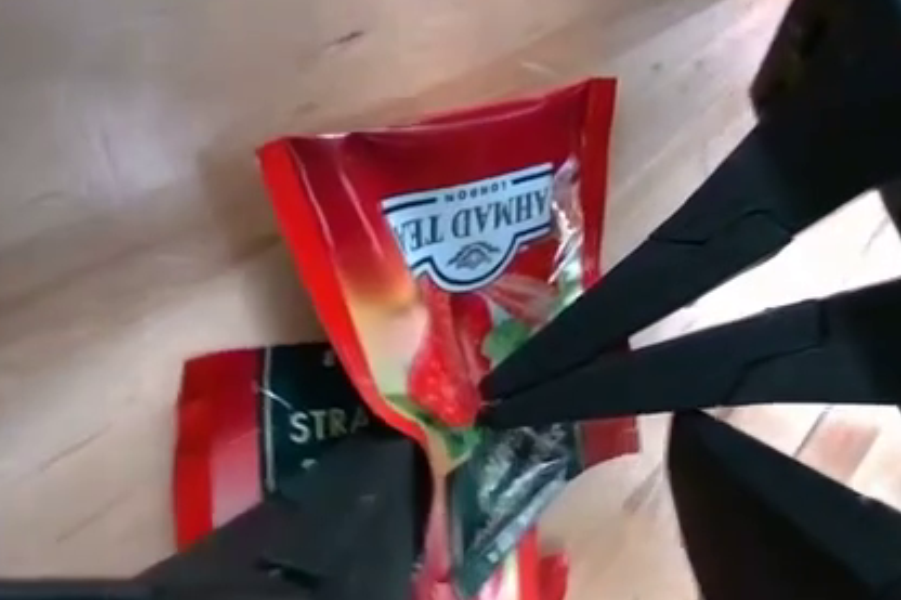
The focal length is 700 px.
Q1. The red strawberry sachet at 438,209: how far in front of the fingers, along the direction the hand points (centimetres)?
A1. 0.6

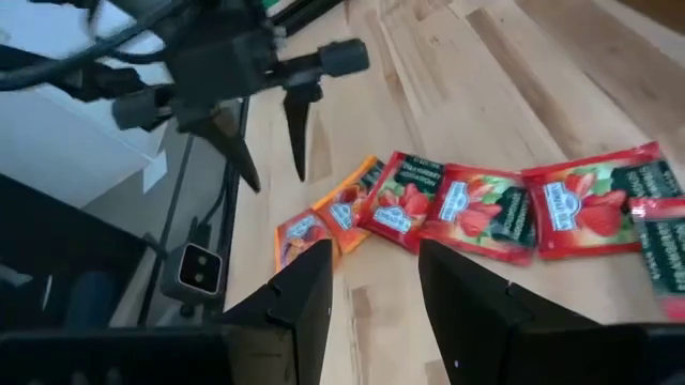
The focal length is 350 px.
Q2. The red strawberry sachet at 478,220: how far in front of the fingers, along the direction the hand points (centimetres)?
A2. 12.1

